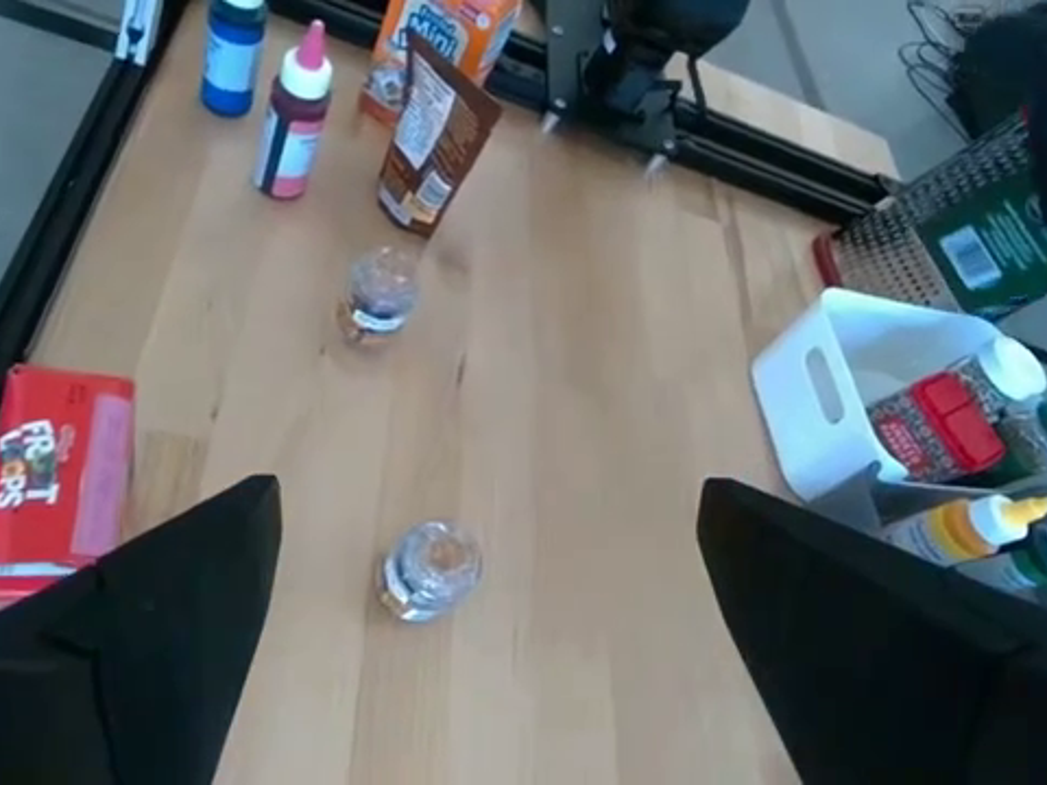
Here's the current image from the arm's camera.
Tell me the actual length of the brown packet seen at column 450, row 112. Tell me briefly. Probably 11.2 cm.
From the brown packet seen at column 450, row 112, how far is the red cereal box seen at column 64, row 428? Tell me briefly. It comes to 29.3 cm.
